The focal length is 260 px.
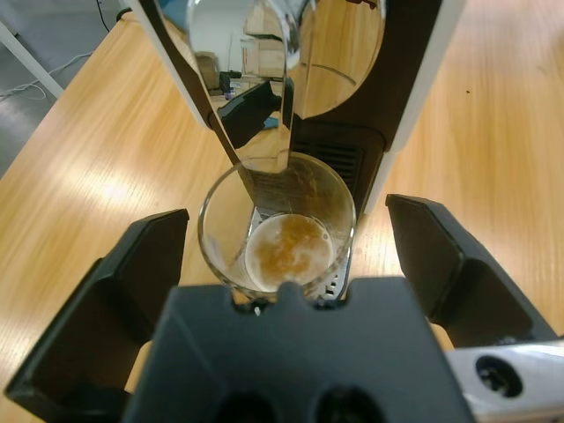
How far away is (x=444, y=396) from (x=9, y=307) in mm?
348

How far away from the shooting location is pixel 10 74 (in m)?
1.75

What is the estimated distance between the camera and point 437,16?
68 millimetres

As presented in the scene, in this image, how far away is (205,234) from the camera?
118 mm

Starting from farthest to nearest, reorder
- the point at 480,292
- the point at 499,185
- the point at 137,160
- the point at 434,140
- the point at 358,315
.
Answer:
the point at 137,160 → the point at 434,140 → the point at 499,185 → the point at 480,292 → the point at 358,315

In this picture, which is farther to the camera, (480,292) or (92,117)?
(92,117)

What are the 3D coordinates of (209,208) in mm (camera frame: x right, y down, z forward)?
(-37, -10, 123)

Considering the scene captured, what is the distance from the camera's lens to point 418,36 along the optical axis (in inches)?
2.89

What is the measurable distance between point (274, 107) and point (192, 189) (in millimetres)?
209

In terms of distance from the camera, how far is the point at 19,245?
0.26 meters

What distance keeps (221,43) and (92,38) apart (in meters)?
2.51

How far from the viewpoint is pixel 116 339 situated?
0.247 ft

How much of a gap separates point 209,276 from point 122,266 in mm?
155

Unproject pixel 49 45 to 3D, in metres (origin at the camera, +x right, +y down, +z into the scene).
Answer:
(-1.716, -1.321, 1.803)

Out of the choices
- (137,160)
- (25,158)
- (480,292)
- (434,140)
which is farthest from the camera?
(25,158)

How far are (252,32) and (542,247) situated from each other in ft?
0.85

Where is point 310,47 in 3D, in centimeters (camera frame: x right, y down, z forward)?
(0.6, -4.9, 7.1)

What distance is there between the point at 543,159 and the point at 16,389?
35.2 cm

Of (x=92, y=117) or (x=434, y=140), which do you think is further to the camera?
(x=92, y=117)

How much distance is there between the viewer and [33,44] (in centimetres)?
184.9

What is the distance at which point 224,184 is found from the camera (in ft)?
0.42

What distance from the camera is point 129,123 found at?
0.31m

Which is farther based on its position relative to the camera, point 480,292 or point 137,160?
point 137,160
